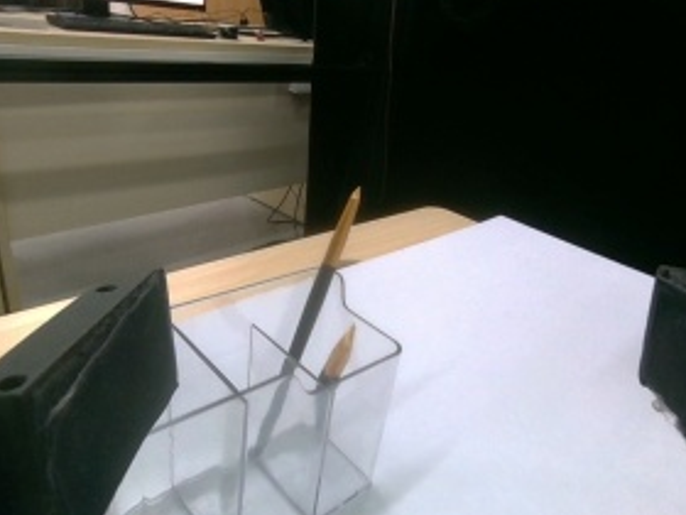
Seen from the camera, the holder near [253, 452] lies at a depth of 0.2 m.
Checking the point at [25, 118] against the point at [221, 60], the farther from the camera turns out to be the point at [221, 60].
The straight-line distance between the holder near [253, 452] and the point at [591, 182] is 1.2 m.
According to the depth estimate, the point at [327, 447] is 0.2 m from the camera.
